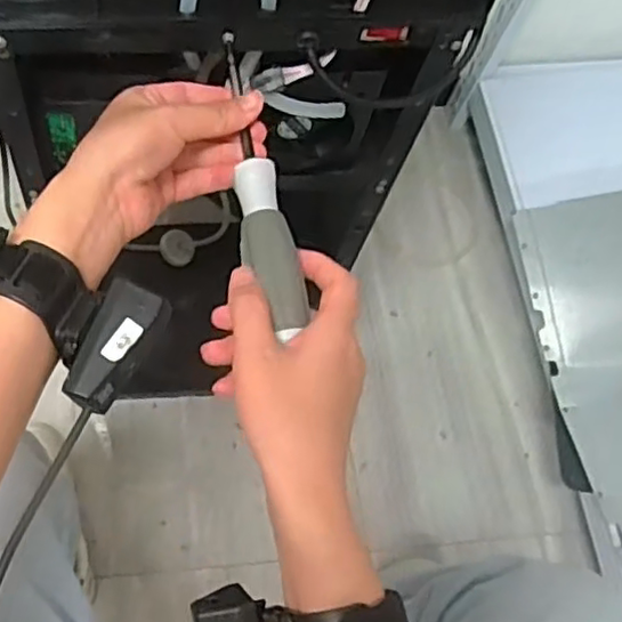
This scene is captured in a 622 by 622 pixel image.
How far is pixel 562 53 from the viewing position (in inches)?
55.00

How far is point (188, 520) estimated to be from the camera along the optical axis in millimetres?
1059

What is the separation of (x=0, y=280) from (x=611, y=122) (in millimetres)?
1252

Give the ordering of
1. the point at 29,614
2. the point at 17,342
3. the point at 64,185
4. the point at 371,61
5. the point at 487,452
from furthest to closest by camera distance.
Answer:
the point at 487,452
the point at 371,61
the point at 29,614
the point at 64,185
the point at 17,342

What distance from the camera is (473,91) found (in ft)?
4.561

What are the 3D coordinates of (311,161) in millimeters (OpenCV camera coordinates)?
(-4, -127, 643)

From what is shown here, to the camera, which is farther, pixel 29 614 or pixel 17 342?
pixel 29 614

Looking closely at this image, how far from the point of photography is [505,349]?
4.157 ft

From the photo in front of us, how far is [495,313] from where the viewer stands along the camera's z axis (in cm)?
129.6

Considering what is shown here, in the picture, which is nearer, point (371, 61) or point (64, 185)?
point (64, 185)

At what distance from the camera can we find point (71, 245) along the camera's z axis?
37.3 centimetres

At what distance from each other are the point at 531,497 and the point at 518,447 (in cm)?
7.6

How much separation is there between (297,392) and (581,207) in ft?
3.038

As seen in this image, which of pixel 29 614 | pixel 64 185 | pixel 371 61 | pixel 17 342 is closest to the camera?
pixel 17 342

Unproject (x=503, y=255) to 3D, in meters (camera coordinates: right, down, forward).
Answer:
(0.322, -0.092, 1.345)

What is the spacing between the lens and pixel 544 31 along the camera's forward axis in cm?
136.4

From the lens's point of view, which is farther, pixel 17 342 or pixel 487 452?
pixel 487 452

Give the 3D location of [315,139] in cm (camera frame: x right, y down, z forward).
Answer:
(0.0, -14.1, 62.5)

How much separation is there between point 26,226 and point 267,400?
157 millimetres

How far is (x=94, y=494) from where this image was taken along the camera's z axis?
1.022m

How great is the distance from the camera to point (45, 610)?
1.596ft

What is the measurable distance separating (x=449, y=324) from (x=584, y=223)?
253mm

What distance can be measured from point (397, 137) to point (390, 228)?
73.7 cm
